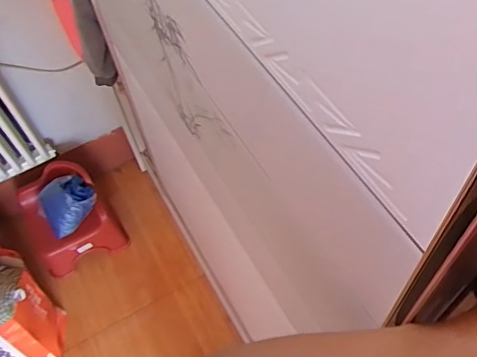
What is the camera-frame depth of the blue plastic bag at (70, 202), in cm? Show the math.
Edge pixels: (51, 229), (93, 187)
Actual size across the view ~ 19.8 cm
Size in pixels = sqrt((93 - 51)**2 + (229 - 187)**2) = 59 px
Focal length ~ 490 px
Distance from the camera = focal length * actual size / size in pixels = 490 * 19.8 / 59 = 164.4 cm
